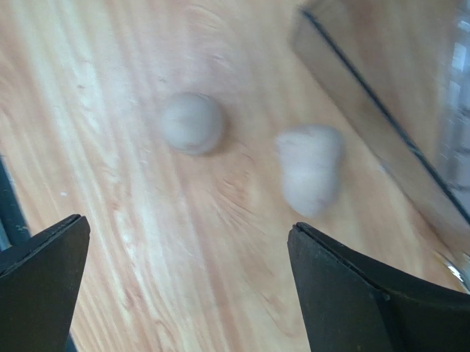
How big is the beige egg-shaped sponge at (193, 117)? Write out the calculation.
Physical size ≈ 3.3 cm
Edge pixels: (182, 151), (201, 94)
Apparent size = √((201 − 182)² + (151 − 94)²) = 60 px
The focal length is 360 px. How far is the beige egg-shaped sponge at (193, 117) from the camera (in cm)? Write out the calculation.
Depth = focal length × physical size ÷ apparent size = 360 × 3.3 ÷ 60 = 19.8 cm
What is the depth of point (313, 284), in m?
0.118
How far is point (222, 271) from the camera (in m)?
0.253
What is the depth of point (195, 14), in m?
0.230
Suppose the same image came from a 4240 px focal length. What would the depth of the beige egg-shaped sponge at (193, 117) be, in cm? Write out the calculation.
Depth = focal length × physical size ÷ apparent size = 4240 × 3.3 ÷ 60 = 233.2 cm
